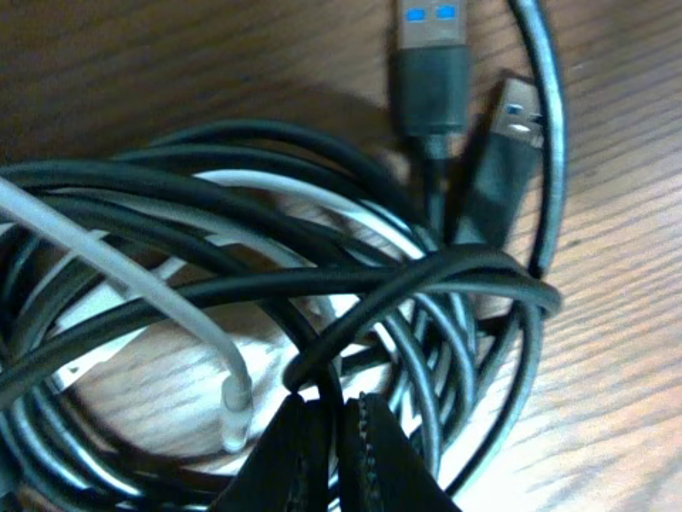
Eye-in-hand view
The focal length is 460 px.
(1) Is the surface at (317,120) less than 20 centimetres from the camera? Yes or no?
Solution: Yes.
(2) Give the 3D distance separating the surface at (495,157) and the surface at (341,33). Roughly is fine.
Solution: Straight line: 5 centimetres.
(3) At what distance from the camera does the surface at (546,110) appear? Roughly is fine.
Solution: I'd say 11 centimetres.
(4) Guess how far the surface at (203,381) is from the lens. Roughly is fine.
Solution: 11 centimetres from the camera.
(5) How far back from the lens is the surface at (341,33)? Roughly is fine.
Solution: Around 9 centimetres.
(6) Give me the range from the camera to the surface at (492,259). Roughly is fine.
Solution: Around 10 centimetres.
